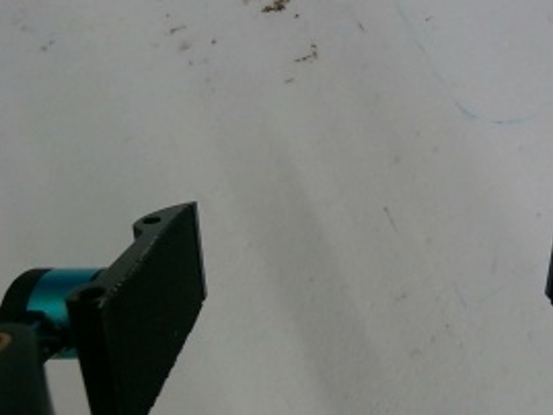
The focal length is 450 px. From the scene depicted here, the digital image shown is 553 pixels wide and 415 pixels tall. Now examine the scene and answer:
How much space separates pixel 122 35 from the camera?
0.240 metres

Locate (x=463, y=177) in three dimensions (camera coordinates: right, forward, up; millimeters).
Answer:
(101, 230, 16)

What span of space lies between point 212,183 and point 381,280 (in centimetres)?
9.8

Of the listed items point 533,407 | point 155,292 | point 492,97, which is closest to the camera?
point 155,292

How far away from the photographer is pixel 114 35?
240 mm

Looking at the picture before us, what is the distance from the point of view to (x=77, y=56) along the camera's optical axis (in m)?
0.238

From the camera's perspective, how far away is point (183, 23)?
241 mm

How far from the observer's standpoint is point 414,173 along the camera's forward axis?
0.230 metres

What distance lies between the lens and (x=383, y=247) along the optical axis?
0.738 ft

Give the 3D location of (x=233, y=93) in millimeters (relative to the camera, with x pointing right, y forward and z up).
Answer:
(-22, 236, 60)

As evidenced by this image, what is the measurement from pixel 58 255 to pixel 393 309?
0.537ft

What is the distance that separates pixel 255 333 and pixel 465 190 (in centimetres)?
13.1

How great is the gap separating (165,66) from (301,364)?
0.543ft

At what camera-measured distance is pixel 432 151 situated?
0.232 metres

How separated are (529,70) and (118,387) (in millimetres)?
262

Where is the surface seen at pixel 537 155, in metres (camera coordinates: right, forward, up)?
(0.145, 0.232, 0.029)

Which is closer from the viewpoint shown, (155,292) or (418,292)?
(155,292)

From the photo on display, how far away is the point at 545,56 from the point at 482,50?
39mm

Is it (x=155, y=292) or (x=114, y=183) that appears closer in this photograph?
(x=155, y=292)

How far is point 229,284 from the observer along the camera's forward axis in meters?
0.222

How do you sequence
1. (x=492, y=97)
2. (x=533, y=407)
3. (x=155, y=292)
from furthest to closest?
1. (x=492, y=97)
2. (x=533, y=407)
3. (x=155, y=292)

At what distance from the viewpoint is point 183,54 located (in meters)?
0.239

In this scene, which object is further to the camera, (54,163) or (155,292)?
(54,163)
